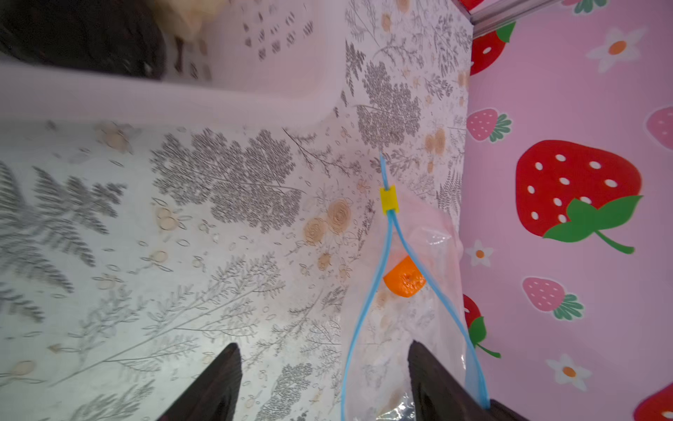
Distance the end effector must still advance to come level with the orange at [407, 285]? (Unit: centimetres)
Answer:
21.5 centimetres.
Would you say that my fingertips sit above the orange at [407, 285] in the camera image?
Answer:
No.
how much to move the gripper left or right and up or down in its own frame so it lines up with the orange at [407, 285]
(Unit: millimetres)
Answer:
Right by 127 millimetres and down by 154 millimetres.
